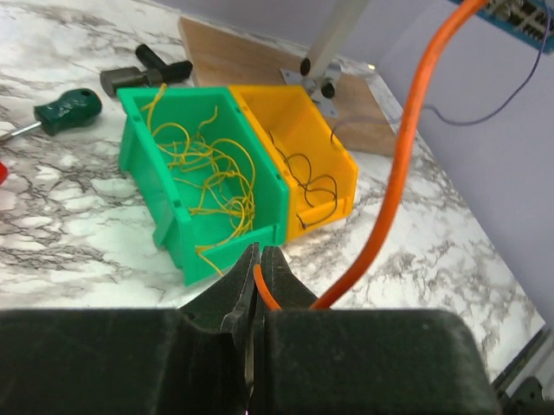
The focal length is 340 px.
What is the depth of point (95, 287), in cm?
28.2
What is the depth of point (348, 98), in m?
0.692
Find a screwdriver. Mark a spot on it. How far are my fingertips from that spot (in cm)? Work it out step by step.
Where the fingertips would meet: pixel (264, 254), depth ≈ 14.9 cm
Screwdriver: pixel (78, 107), depth ≈ 33.0 cm
Ahead = object depth - fingertip depth = 33.0 - 14.9 = 18.1 cm
Right of the fingertips ≈ -19.1 cm
Down from the fingertips ≈ -12.1 cm
Total distance = sqrt(ahead^2 + right^2 + down^2) = sqrt(18.1^2 + (-19.1)^2 + (-12.1)^2) = 29.0 cm
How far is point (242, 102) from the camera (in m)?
0.375
